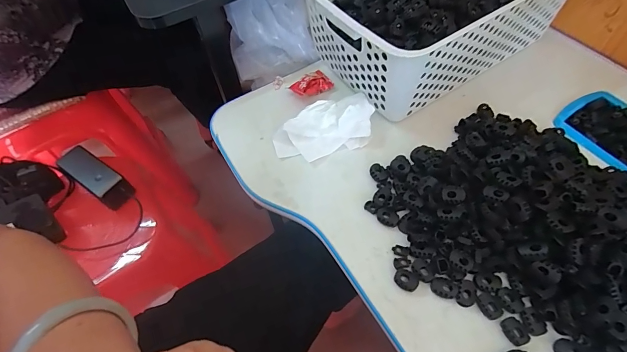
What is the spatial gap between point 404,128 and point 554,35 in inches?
11.03

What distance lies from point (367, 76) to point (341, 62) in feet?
0.157

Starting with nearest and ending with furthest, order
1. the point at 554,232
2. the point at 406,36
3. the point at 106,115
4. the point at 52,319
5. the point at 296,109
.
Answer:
1. the point at 52,319
2. the point at 554,232
3. the point at 406,36
4. the point at 296,109
5. the point at 106,115

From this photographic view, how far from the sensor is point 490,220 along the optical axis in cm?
31.4

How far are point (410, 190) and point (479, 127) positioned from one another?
0.118m

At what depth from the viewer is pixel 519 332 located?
28.6cm

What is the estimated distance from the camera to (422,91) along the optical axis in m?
0.392

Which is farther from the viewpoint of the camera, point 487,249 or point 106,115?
point 106,115

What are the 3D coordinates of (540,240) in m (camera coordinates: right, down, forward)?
(0.190, 0.054, 0.294)

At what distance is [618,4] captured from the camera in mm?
441

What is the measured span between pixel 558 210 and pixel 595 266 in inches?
1.98

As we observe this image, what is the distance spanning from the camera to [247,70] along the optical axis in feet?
1.733

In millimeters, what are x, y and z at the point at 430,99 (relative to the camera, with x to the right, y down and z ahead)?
(141, -92, 424)

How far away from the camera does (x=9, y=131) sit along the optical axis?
0.740 m

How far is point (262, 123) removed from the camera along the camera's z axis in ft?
1.430

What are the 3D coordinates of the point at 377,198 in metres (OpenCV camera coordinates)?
(0.066, 0.023, 0.362)

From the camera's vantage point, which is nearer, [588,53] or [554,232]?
[554,232]

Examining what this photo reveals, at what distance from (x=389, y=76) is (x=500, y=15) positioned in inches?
5.11

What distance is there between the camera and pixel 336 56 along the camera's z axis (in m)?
0.436

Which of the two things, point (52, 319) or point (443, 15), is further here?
point (443, 15)

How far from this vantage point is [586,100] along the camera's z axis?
429 mm

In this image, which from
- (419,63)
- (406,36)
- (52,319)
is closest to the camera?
(52,319)
